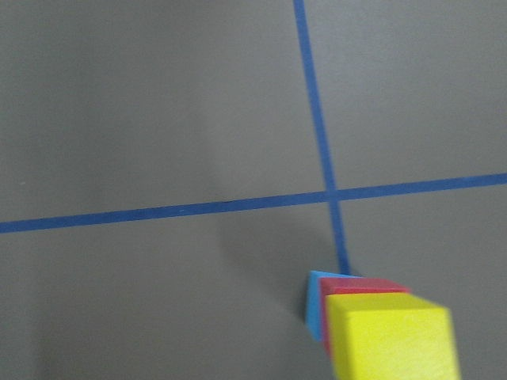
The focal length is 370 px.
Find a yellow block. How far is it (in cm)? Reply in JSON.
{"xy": [386, 336], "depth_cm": 16.6}
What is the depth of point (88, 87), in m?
0.339
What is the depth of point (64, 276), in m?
0.323
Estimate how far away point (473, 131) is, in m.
0.332
